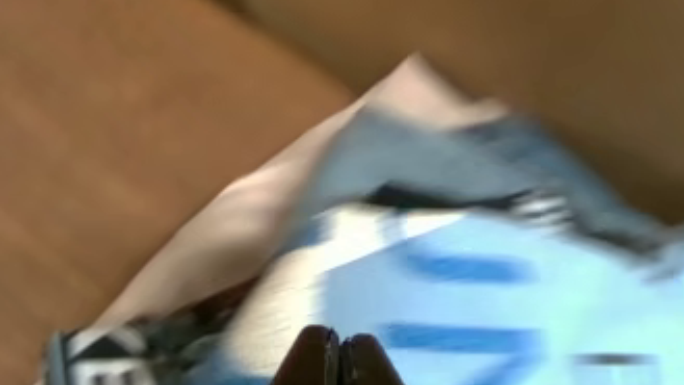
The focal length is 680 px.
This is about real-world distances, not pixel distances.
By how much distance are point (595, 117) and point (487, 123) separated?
4.6 centimetres

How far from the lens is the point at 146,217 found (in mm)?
324

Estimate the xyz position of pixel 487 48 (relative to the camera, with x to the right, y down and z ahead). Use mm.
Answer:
(63, -62, 287)

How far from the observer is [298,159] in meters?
0.315

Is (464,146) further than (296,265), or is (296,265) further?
(464,146)

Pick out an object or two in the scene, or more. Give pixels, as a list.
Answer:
- blue T-shirt [549, 350]

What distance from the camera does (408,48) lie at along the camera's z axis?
323 millimetres

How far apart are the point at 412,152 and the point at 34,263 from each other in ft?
0.598

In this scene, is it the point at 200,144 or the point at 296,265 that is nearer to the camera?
the point at 296,265

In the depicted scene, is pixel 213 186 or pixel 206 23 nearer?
pixel 213 186

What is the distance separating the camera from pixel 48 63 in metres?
0.354

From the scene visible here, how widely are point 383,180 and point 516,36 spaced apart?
84 millimetres

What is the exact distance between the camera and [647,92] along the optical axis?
248 millimetres

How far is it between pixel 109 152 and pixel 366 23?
144 millimetres

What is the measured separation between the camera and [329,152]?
0.268 metres

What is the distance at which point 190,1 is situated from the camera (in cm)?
37.9

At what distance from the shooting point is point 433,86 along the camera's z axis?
32.1cm

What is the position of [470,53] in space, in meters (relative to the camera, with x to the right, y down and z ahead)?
(0.057, -0.062, 0.297)
